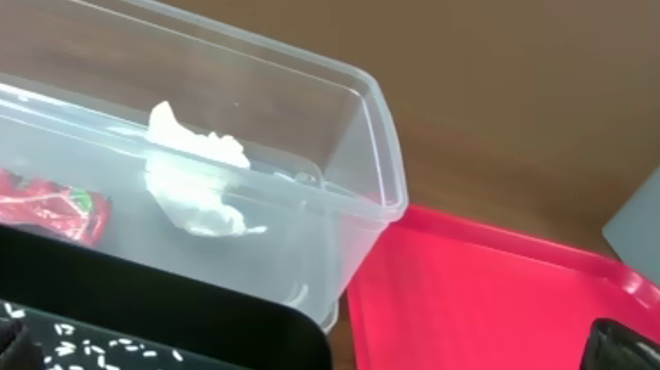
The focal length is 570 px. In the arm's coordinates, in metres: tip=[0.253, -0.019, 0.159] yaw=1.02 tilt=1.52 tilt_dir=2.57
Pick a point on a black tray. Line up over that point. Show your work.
Black tray: at (215, 335)
Spot straight below the gripper: below the image
Offset right in the image ≈ 0.004 m
Offset up in the image ≈ 0.137 m
Image right, in the arm's axes = (cos(yaw), sin(yaw)) = (cos(1.02), sin(1.02)) = (0.523, 0.852)
Image up, in the arm's axes = (-sin(yaw), cos(yaw)) = (-0.852, 0.523)
Move = offset right × image right + offset up × image up = 0.004 × (0.523, 0.852) + 0.137 × (-0.852, 0.523) = (-0.115, 0.075) m
Target = tip + move = (0.253, -0.019) + (-0.115, 0.075) = (0.138, 0.056) m
Distance to move = √((-0.115)² + 0.075²) = 0.137 m
Lined up already (within 0.02 m)? 0.137 ≥ 0.02, so no
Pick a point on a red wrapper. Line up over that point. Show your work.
Red wrapper: at (34, 205)
Spot straight below the gripper: below the image
Offset right in the image ≈ -0.111 m
Offset up in the image ≈ 0.195 m
Image right, in the arm's axes = (cos(yaw), sin(yaw)) = (cos(1.02), sin(1.02)) = (0.523, 0.852)
Image up, in the arm's axes = (-sin(yaw), cos(yaw)) = (-0.852, 0.523)
Move = offset right × image right + offset up × image up = -0.111 × (0.523, 0.852) + 0.195 × (-0.852, 0.523) = (-0.224, 0.007) m
Target = tip + move = (0.253, -0.019) + (-0.224, 0.007) = (0.029, -0.012) m
Distance to move = √((-0.224)² + 0.007²) = 0.224 m
Lined up already (within 0.02 m)? 0.224 ≥ 0.02, so no
